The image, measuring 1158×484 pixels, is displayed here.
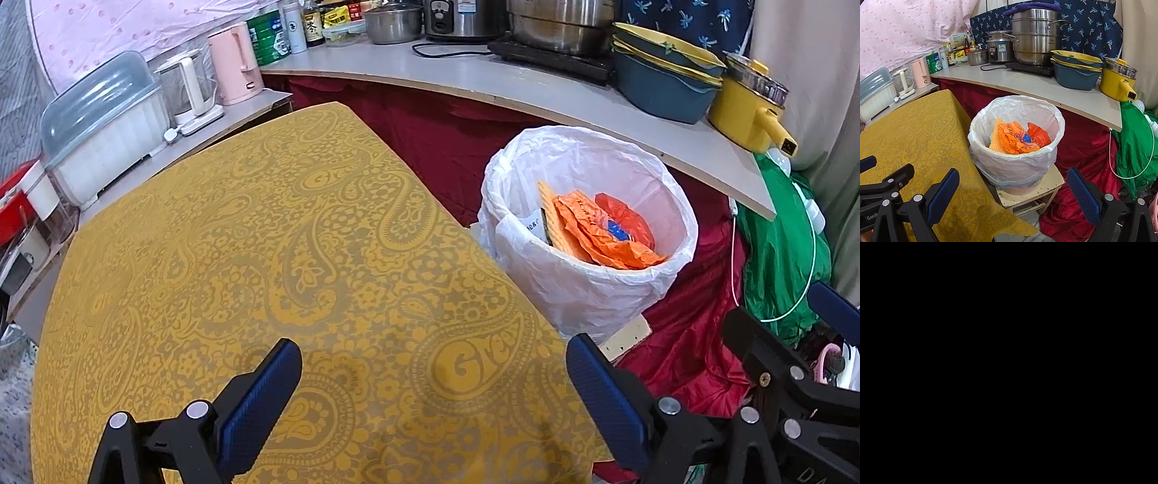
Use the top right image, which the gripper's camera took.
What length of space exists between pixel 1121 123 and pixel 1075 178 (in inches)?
14.30

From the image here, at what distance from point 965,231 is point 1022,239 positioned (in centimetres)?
74.1

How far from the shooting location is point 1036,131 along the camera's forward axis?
38.5 centimetres

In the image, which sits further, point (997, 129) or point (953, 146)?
point (997, 129)

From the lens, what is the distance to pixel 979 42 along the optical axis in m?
1.287

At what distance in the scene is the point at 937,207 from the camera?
0.209 feet

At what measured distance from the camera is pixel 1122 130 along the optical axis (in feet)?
1.322

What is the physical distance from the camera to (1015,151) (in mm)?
295

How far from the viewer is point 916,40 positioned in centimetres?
82.5

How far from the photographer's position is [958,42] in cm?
117.7

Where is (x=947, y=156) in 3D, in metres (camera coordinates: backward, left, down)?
(-0.285, 0.146, 0.081)

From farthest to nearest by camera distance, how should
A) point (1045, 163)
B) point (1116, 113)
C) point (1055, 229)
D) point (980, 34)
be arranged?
point (980, 34)
point (1055, 229)
point (1116, 113)
point (1045, 163)

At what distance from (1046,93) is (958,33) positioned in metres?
1.309

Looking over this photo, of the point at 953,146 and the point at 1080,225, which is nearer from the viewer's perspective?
the point at 953,146

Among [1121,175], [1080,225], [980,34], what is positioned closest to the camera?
[1121,175]

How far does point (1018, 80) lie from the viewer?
0.588 meters

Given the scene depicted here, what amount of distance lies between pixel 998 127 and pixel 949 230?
28.1cm

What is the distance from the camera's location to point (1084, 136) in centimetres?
50.3

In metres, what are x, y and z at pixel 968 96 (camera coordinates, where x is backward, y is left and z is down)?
(-0.903, 0.282, -0.174)

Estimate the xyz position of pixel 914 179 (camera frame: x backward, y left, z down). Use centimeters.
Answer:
(-23.0, 22.2, 12.8)

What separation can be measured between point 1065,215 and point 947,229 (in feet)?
2.187

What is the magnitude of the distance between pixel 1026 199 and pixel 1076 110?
0.346m

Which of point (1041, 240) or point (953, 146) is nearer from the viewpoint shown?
point (953, 146)
